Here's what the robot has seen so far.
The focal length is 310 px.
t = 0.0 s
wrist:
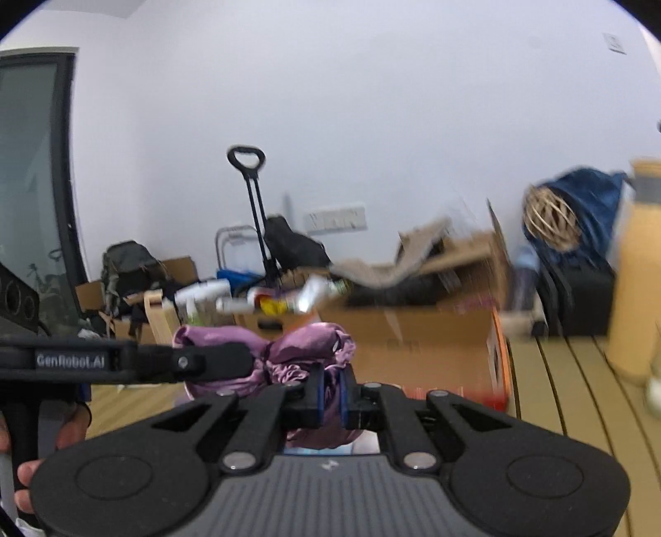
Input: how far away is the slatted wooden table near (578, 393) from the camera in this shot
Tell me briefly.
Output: Depth: 29.9cm.
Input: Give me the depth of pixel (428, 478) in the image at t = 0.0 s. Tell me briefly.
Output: 5.0cm from the camera.
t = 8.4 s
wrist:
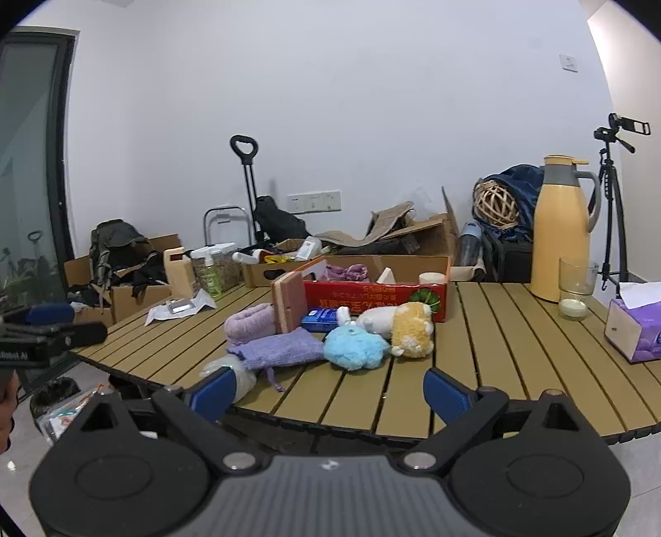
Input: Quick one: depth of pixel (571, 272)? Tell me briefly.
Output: Its depth is about 42.7cm.
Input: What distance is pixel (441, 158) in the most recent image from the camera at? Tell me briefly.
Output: Maybe 111.0cm.
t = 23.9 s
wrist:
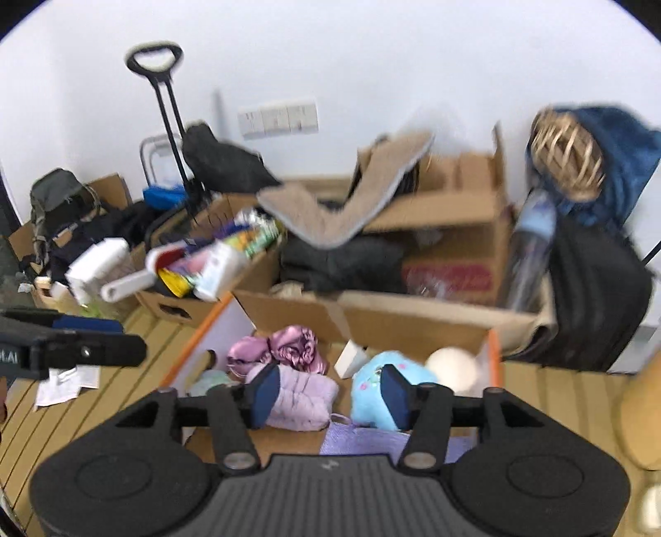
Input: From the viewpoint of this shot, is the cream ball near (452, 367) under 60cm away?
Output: Yes
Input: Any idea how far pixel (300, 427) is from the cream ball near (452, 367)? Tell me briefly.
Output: Approximately 16.9cm.
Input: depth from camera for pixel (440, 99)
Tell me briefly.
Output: Depth: 60.7cm.
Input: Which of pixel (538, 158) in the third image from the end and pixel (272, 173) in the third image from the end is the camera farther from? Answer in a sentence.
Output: Pixel (272, 173) in the third image from the end lies farther out.
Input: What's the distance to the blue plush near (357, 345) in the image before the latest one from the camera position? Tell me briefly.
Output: It's about 40.2cm away.
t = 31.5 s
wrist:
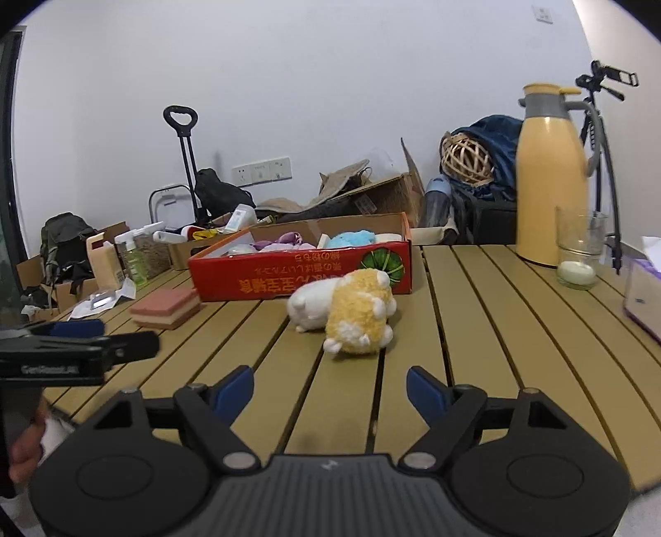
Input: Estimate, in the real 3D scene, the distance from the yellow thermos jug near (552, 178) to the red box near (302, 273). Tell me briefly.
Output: Best guess: 40.4cm.
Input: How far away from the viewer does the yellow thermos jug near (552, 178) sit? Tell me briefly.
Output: 35.1cm, roughly.
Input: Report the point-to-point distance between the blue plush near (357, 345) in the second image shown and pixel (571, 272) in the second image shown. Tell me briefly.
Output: Approximately 41.1cm.
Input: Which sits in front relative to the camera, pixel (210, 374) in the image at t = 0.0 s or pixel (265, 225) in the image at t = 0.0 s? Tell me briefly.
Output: Pixel (210, 374) in the image at t = 0.0 s, it seems.
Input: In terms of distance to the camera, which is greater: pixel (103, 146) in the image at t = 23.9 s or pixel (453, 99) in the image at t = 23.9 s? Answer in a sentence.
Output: Pixel (103, 146) in the image at t = 23.9 s, it's more distant.
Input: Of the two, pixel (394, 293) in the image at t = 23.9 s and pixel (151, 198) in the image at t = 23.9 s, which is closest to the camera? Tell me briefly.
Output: Pixel (394, 293) in the image at t = 23.9 s sits closer.
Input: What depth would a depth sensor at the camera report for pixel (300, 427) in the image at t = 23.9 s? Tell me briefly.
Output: Approximately 28.8cm.
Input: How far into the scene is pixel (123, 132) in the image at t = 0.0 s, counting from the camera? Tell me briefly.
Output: Somewhere near 145.6cm.
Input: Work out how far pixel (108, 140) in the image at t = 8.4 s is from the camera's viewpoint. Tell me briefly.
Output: It's roughly 146.0cm from the lens.
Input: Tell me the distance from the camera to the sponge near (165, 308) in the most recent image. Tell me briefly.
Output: Estimated at 36.9cm.
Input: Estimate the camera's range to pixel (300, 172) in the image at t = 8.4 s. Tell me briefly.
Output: It's about 130.5cm away.
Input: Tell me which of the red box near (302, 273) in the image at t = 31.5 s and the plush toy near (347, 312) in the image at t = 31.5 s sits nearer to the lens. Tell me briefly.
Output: The closer one is the plush toy.
